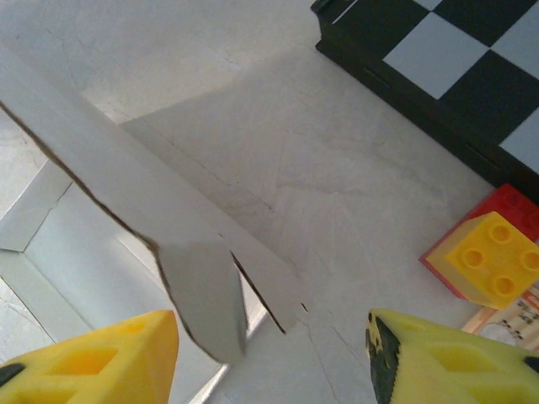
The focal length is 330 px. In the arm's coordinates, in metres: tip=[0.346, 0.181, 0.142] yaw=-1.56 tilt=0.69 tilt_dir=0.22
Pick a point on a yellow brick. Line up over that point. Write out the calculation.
Yellow brick: at (488, 257)
Where the gripper would land: (304, 297)
Offset right in the picture ≈ 0.087 m
Offset up in the picture ≈ 0.021 m
Picture right, in the arm's axes = (cos(yaw), sin(yaw)) = (cos(-1.56), sin(-1.56)) = (0.011, -1.000)
Picture up, in the arm's axes = (-sin(yaw), cos(yaw)) = (1.000, 0.011)
Move = offset right · picture right + offset up · picture up = 0.087 · (0.011, -1.000) + 0.021 · (1.000, 0.011) = (0.022, -0.087) m
Target = tip + move = (0.346, 0.181) + (0.022, -0.087) = (0.368, 0.094) m
Distance to move = √(0.022² + (-0.087)²) = 0.090 m
Lined up to begin with (within 0.02 m)? 0.090 ≥ 0.02, so no
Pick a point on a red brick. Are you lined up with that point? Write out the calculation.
Red brick: at (505, 202)
Where the gripper would land: (304, 297)
Offset right in the picture ≈ 0.116 m
Offset up in the picture ≈ 0.053 m
Picture right, in the arm's axes = (cos(yaw), sin(yaw)) = (cos(-1.56), sin(-1.56)) = (0.011, -1.000)
Picture up, in the arm's axes = (-sin(yaw), cos(yaw)) = (1.000, 0.011)
Move = offset right · picture right + offset up · picture up = 0.116 · (0.011, -1.000) + 0.053 · (1.000, 0.011) = (0.054, -0.115) m
Target = tip + move = (0.346, 0.181) + (0.054, -0.115) = (0.400, 0.066) m
Distance to move = √(0.054² + (-0.115)²) = 0.127 m
Lined up (within 0.02 m)? 0.127 ≥ 0.02, so no
